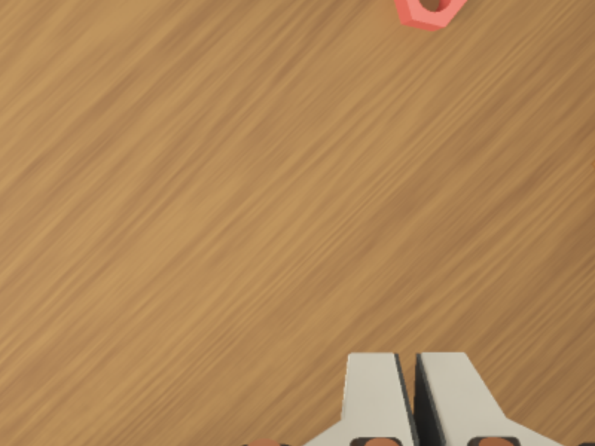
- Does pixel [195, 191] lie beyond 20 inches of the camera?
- no
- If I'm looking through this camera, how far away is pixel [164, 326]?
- 410 millimetres
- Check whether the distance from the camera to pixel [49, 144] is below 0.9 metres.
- yes
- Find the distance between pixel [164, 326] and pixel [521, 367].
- 271 millimetres
